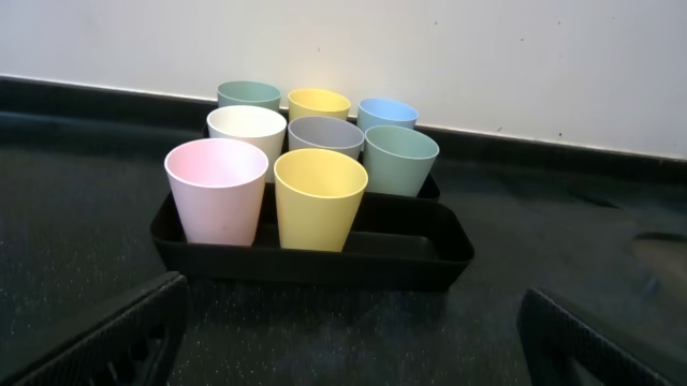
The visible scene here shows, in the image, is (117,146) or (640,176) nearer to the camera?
(117,146)

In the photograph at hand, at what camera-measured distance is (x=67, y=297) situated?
0.246 metres

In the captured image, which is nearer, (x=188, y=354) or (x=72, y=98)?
(x=188, y=354)

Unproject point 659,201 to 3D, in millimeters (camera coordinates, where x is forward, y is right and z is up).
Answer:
(537, 504, -11)

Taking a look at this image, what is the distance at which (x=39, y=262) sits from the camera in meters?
0.269

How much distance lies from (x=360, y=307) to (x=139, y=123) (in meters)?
0.394

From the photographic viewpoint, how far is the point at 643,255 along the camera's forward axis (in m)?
0.403

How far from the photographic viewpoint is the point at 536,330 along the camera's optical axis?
81mm

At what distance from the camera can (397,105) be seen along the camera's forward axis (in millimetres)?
459

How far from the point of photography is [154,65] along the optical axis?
17.52 inches

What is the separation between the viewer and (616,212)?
48.1 centimetres

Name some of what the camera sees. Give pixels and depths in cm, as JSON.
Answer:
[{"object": "yellow cup", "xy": [320, 198], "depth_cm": 24.2}, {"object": "pink cup", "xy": [218, 193], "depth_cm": 23.9}, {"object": "green cup", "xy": [399, 159], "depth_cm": 32.4}]

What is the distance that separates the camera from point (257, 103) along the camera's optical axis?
0.381 metres

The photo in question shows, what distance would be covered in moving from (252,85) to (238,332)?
0.304m

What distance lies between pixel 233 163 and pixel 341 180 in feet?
0.305

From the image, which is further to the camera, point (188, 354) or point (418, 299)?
point (418, 299)

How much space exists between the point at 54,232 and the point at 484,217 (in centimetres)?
44.1

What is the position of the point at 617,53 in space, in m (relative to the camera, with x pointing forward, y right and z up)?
(0.469, 0.383, 0.192)
